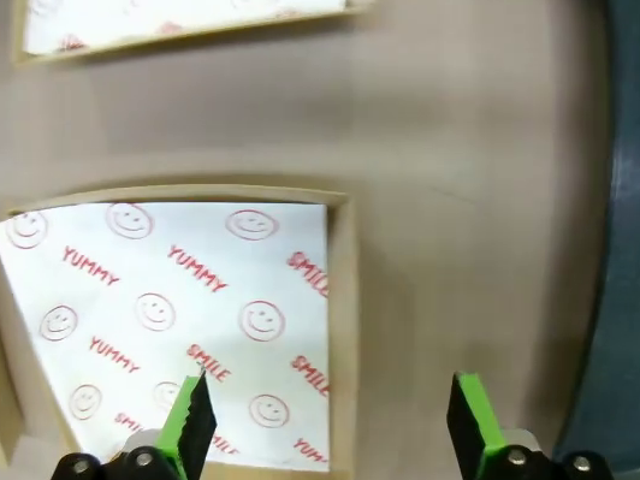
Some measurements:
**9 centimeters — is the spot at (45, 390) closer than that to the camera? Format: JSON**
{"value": false}

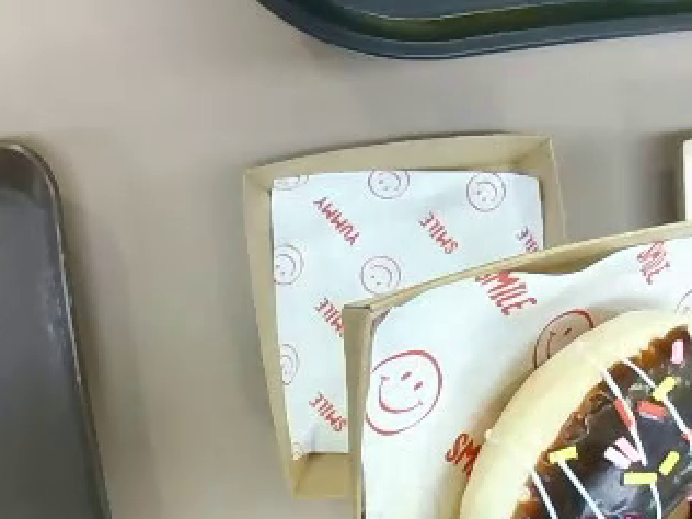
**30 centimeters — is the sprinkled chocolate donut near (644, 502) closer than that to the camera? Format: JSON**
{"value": true}

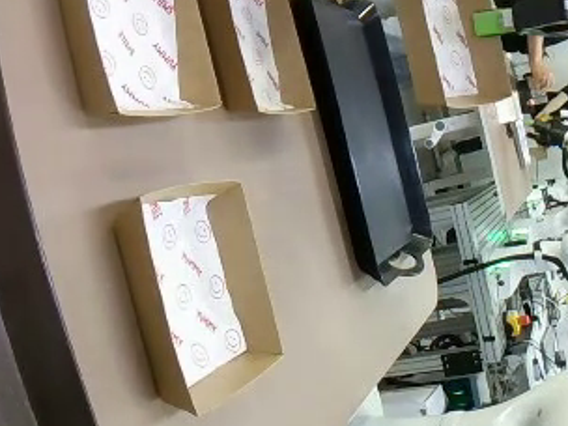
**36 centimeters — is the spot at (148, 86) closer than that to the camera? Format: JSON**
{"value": false}

